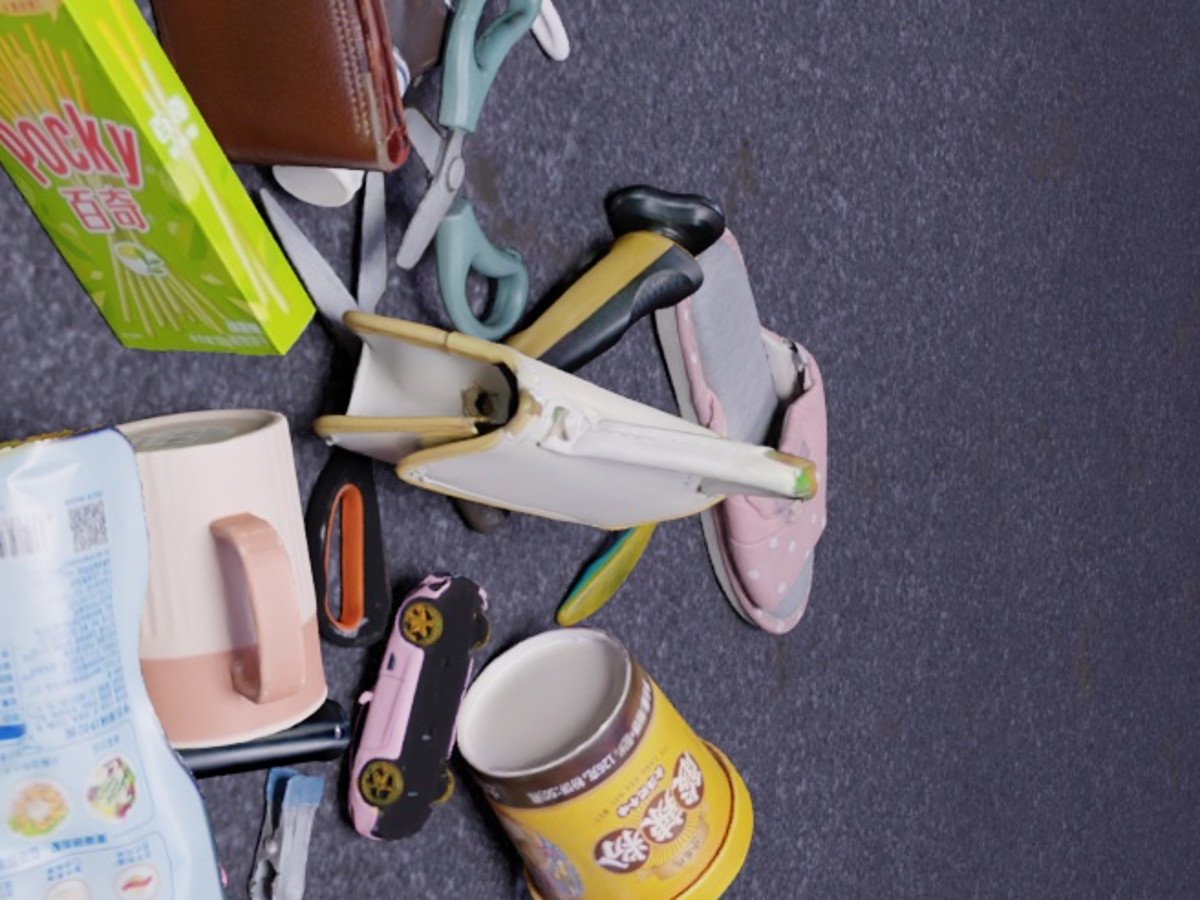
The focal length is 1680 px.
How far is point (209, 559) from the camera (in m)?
0.558
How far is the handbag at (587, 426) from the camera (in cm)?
68.5
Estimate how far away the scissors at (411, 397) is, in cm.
74.0
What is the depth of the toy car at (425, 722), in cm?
74.9
